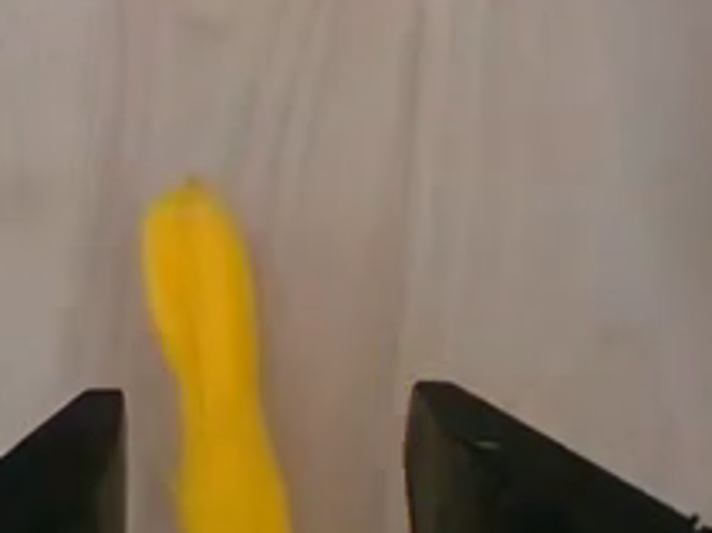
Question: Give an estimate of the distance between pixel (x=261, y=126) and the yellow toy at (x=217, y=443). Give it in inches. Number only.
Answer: 1.8

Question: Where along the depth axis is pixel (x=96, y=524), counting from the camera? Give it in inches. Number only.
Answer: 3.5

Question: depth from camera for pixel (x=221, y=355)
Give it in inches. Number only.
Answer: 5.8

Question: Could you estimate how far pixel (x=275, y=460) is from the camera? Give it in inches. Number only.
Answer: 6.0

